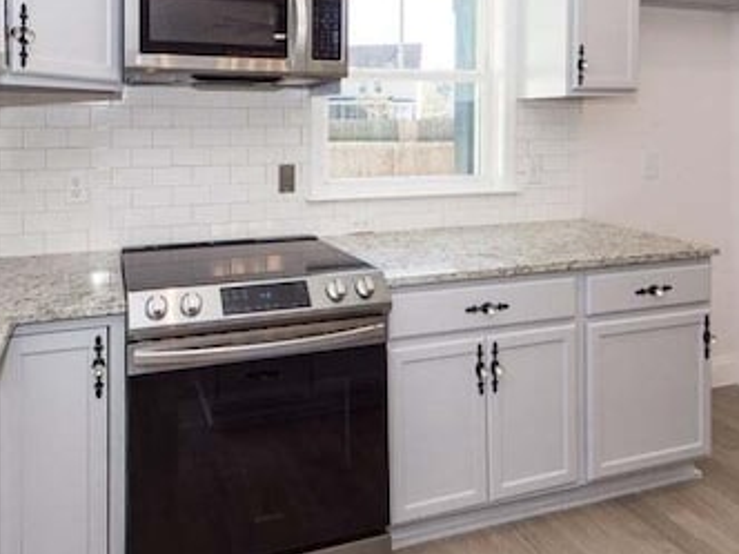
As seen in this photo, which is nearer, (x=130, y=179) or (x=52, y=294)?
(x=52, y=294)

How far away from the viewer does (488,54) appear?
127 inches

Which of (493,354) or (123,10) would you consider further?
(493,354)

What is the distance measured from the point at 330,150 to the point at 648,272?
132cm

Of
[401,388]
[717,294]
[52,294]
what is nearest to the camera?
[52,294]

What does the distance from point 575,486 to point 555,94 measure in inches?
61.7

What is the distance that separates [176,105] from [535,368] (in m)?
1.62

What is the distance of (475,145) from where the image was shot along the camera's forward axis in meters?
3.31

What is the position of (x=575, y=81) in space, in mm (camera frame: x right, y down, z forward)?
(843, -824, 2964)

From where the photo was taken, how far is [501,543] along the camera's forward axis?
2524 mm

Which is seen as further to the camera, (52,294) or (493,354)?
(493,354)

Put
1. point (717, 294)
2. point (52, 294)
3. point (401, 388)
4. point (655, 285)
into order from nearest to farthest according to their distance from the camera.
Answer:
point (52, 294)
point (401, 388)
point (655, 285)
point (717, 294)

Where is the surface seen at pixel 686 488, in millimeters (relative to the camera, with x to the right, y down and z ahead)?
(1209, 806, 2968)

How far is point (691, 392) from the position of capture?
2.91 meters

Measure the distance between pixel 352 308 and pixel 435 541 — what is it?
95 centimetres

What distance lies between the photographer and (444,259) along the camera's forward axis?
8.23 ft

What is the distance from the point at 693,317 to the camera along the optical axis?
2850mm

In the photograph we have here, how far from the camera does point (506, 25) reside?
318cm

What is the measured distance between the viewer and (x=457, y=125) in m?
3.29

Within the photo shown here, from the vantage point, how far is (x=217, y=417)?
191cm

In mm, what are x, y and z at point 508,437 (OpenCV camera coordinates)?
(462, 540, 2529)

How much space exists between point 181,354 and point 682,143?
2.97m

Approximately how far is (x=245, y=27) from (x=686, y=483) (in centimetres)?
244
